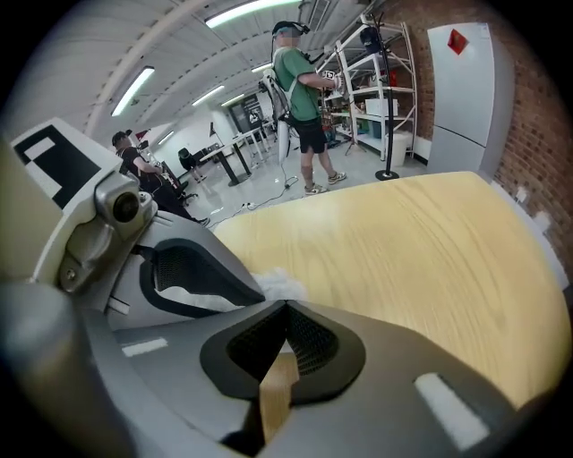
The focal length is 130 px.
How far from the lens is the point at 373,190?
19.3 centimetres

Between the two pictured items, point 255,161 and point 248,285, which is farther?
point 255,161

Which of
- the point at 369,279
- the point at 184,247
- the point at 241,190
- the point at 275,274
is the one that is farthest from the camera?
the point at 241,190

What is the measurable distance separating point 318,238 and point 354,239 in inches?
1.74

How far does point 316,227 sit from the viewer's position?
7.01 inches

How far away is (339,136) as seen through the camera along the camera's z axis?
273.8 cm

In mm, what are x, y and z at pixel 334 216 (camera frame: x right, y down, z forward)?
(65, -23, 182)

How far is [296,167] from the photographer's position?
2.17 meters

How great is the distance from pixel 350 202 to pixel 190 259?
0.685ft

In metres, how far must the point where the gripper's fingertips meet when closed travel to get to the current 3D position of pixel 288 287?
0.03

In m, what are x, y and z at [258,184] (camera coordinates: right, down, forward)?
(-0.490, -0.806, 2.173)

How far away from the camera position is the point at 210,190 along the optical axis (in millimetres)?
2894

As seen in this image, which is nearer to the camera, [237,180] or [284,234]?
[284,234]

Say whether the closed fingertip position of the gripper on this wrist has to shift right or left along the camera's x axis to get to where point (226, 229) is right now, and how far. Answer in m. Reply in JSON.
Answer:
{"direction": "left", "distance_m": 0.102}

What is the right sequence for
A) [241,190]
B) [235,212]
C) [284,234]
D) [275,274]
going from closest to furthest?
[275,274], [284,234], [235,212], [241,190]

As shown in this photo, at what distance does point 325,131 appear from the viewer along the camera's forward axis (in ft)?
7.54

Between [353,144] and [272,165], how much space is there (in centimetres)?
157.4

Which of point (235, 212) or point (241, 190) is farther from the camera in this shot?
point (241, 190)

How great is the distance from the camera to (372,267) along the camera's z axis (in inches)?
4.81

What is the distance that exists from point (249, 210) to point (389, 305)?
5.726ft

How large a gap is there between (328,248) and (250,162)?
372.3 cm

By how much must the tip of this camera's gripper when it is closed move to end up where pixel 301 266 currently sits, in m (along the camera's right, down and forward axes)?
(0.022, -0.015, 0.042)

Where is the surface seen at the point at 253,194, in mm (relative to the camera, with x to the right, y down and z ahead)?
(-509, -577, 1972)

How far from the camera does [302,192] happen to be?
1614mm

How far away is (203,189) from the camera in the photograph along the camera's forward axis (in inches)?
125.76

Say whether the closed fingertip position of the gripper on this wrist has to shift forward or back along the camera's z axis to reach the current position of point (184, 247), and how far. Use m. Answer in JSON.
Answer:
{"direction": "back", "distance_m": 0.019}

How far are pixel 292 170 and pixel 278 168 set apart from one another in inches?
14.75
